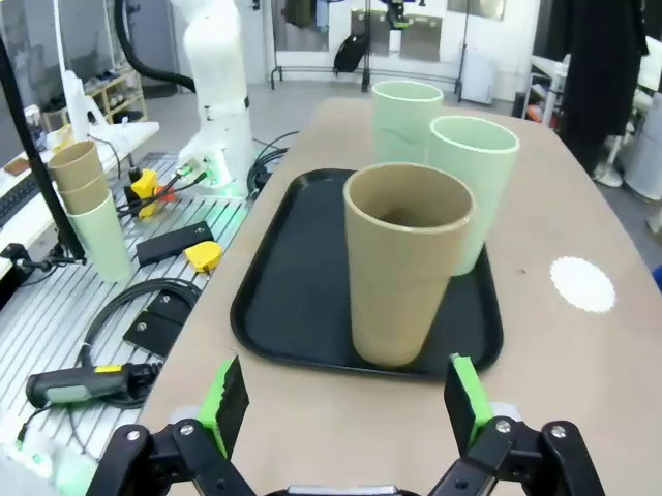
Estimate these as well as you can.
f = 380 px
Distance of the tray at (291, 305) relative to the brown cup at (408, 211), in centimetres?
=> 15.6cm
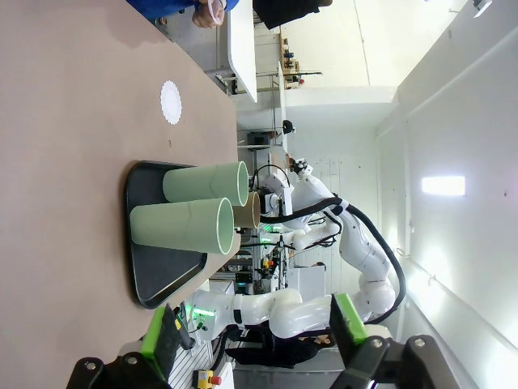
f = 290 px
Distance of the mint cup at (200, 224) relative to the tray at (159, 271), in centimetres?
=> 19.6cm
